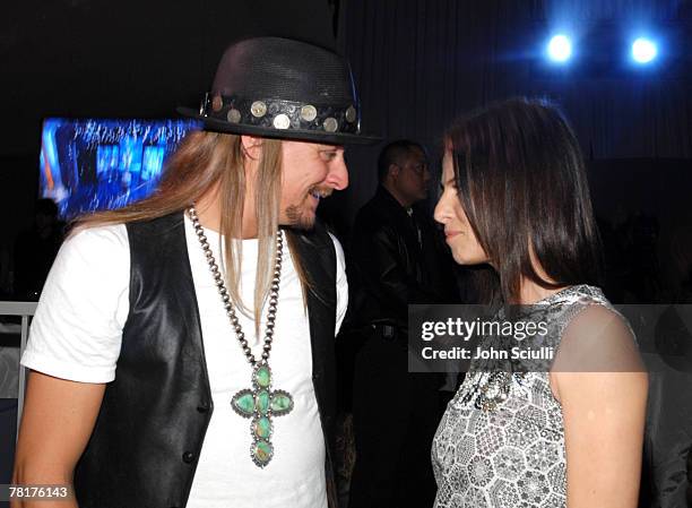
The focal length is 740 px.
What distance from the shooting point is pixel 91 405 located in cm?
140

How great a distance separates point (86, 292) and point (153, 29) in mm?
6468

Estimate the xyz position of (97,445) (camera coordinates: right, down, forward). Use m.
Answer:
(-0.50, 0.39, 1.49)

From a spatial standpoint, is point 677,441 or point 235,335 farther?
point 677,441

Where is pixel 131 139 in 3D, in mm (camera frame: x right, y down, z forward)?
(-2286, -1218, 7844)

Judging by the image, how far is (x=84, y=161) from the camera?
791 centimetres

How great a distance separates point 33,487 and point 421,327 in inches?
110

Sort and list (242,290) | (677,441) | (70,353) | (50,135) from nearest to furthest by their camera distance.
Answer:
(70,353), (242,290), (677,441), (50,135)

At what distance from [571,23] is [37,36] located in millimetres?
5709

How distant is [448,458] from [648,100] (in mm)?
8088

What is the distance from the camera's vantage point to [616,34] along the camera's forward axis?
8.32 m

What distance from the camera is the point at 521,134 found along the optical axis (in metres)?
1.54

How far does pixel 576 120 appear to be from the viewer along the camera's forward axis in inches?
337

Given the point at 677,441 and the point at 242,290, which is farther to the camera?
the point at 677,441

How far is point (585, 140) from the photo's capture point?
8.58m

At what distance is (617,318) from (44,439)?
1.10 meters

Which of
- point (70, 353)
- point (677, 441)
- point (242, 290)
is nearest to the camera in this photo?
point (70, 353)

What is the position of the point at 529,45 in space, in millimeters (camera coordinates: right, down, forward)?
(2073, -2348, 8297)

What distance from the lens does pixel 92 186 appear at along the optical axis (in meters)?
7.81

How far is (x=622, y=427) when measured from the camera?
1.29 metres

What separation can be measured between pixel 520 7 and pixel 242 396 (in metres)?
7.78

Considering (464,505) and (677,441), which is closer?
(464,505)

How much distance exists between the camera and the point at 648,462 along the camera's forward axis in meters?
2.66
